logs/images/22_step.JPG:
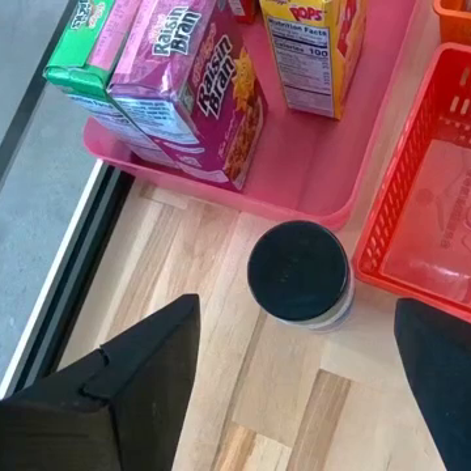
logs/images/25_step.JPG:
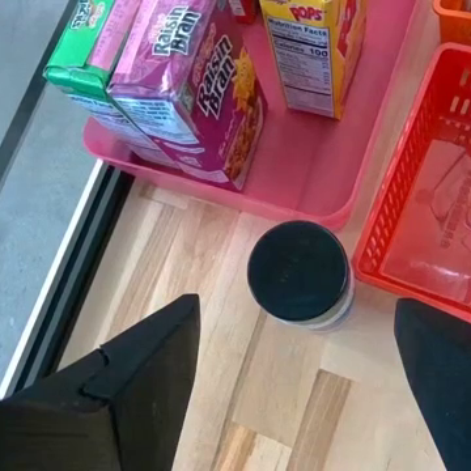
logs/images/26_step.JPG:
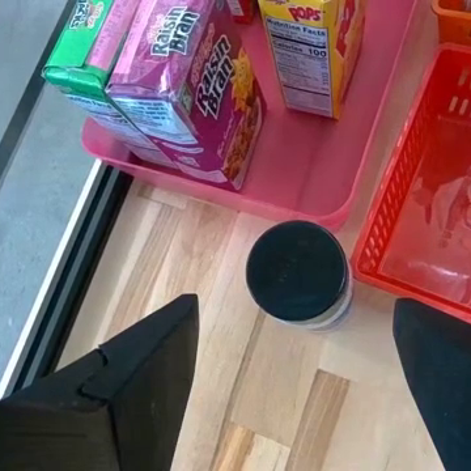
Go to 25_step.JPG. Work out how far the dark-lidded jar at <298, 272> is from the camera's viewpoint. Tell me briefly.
18.2 centimeters.
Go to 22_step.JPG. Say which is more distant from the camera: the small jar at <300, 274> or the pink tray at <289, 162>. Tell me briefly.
My answer is the pink tray.
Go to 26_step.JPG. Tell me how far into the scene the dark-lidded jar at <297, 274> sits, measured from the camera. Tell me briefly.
18.3 centimeters from the camera.
